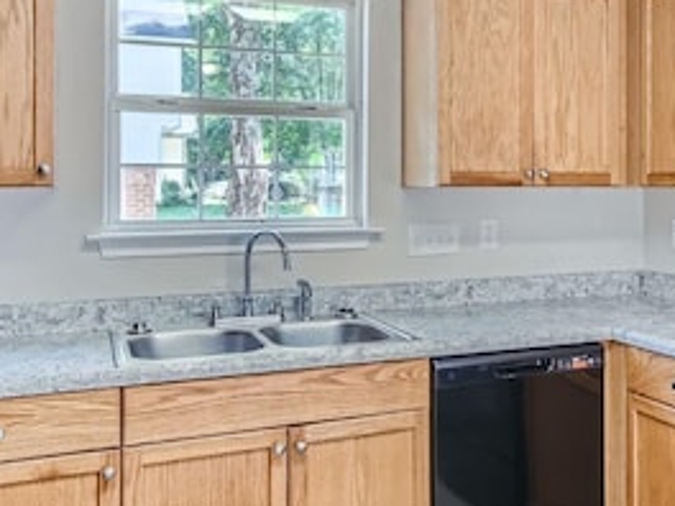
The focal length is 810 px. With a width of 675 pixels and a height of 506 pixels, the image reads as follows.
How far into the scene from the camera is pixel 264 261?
2.86 meters

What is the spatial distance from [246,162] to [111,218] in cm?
50

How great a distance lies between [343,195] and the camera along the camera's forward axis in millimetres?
3012

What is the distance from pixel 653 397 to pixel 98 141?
193 cm

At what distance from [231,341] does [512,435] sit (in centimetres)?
95

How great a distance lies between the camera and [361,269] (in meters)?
2.98

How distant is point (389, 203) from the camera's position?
9.84 ft

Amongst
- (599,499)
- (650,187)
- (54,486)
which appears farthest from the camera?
(650,187)

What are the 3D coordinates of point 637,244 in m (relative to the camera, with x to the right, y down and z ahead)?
(1.30, -0.04, 3.38)

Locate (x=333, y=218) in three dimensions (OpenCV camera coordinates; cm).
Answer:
(0, -13, 299)

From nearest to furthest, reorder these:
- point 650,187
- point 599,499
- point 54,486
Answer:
point 54,486
point 599,499
point 650,187

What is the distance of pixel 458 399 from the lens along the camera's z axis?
2410mm

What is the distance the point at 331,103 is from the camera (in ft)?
9.75

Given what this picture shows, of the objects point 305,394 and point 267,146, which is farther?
point 267,146

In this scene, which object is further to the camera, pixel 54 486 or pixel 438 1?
pixel 438 1

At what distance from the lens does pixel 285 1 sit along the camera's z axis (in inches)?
114

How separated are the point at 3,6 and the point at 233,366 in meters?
1.15

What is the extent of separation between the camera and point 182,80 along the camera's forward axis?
2.82m

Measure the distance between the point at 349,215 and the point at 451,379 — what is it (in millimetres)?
841

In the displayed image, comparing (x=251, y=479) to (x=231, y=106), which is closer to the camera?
(x=251, y=479)

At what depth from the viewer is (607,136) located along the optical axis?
9.65 ft

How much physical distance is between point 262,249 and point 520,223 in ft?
3.47

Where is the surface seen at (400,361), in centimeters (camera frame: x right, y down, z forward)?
(19, 31, 238)
